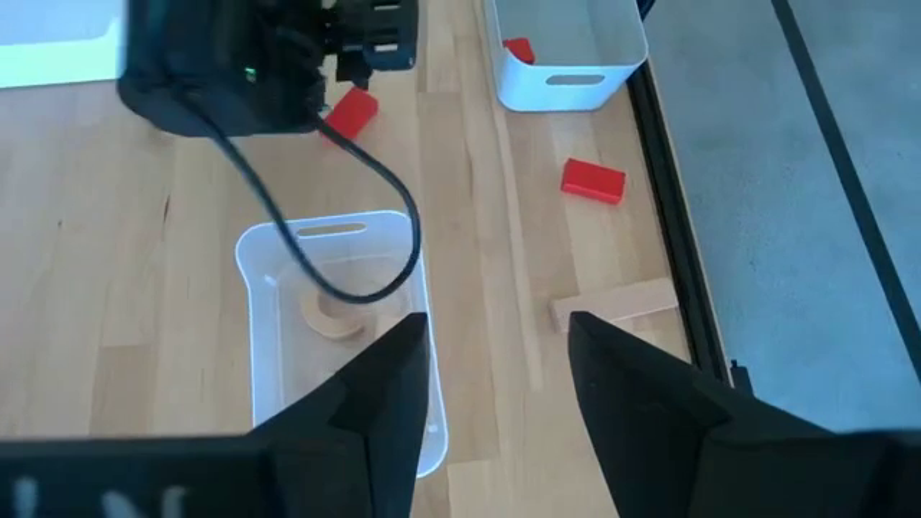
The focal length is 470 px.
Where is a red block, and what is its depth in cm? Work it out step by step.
Pixel: (596, 182)
Edge pixels: (564, 173), (624, 189)
Size in the image = √((624 − 564)² + (189 − 173)²) = 62 px
Real size ≈ 6.3 cm
Distance = focal length × real size / size in the image = 470 × 6.3 / 62 = 47.8 cm
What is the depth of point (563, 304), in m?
0.44
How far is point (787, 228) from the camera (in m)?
1.43
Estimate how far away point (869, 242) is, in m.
1.45
